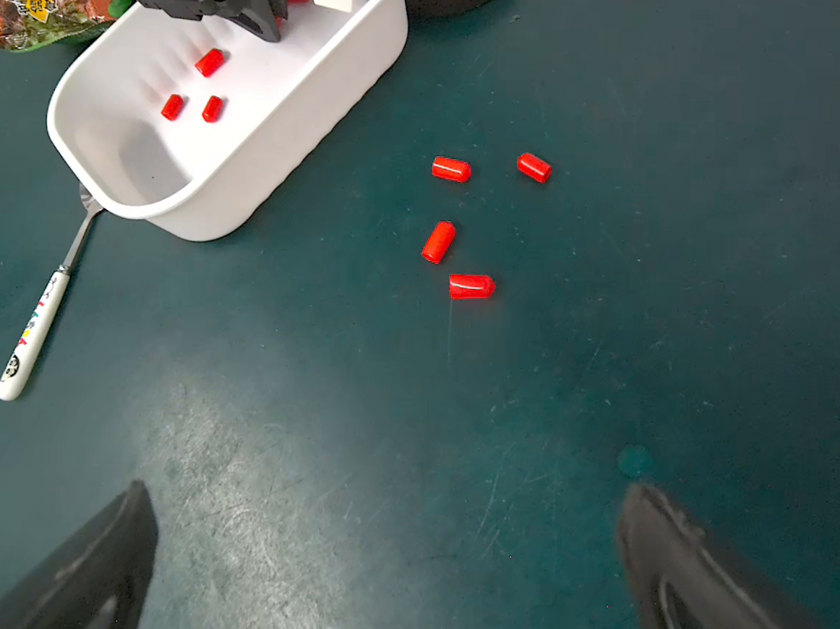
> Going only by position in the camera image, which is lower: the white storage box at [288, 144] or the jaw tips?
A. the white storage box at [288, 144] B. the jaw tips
B
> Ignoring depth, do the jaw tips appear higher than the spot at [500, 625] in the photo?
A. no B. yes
B
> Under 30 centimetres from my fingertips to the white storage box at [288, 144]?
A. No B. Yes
B
